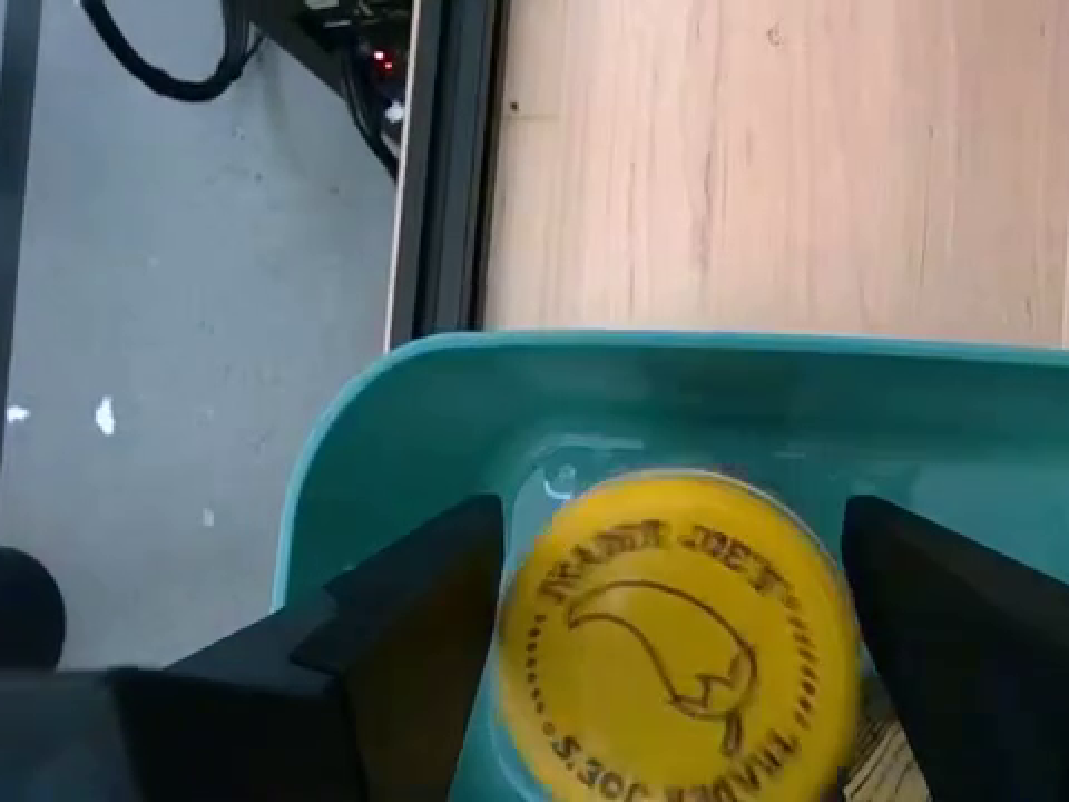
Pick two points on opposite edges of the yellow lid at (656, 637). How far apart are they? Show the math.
Real size ≈ 4.2 cm
Opposite edges: (502, 637), (856, 637)
Size in the image = 856 − 502 = 354 px
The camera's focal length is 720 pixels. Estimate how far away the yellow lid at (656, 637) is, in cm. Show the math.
Depth = focal length × real size ÷ size in the image = 720 × 4.2 ÷ 354 = 8.5 cm
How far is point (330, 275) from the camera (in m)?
1.12
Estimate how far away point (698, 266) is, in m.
0.20
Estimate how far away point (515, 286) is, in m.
0.20
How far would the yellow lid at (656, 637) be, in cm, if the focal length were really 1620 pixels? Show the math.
Depth = focal length × real size ÷ size in the image = 1620 × 4.2 ÷ 354 = 19.2 cm
